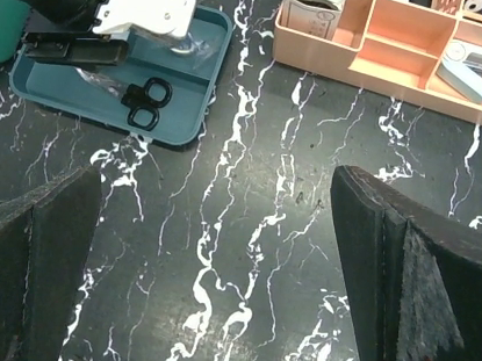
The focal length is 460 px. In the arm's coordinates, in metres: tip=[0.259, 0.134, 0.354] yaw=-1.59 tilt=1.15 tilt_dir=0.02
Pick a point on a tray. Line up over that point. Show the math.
Tray: at (55, 87)
Where the gripper would land: (247, 222)
Error right in the image: about -0.217 m
Error up in the image: about 0.149 m
Image right, in the arm's axes = (cos(yaw), sin(yaw)) = (cos(-1.59), sin(-1.59)) = (-0.019, -1.000)
Image up, in the arm's axes = (-sin(yaw), cos(yaw)) = (1.000, -0.019)
Move = error right * image right + error up * image up = -0.217 * (-0.019, -1.000) + 0.149 * (1.000, -0.019) = (0.153, 0.214) m
New position = tip + move = (0.259, 0.134) + (0.153, 0.214) = (0.412, 0.348) m
Distance to move = sqrt(0.153^2 + 0.214^2) = 0.263 m
Already lined up (within 0.02 m)? 0.263 >= 0.02, so no
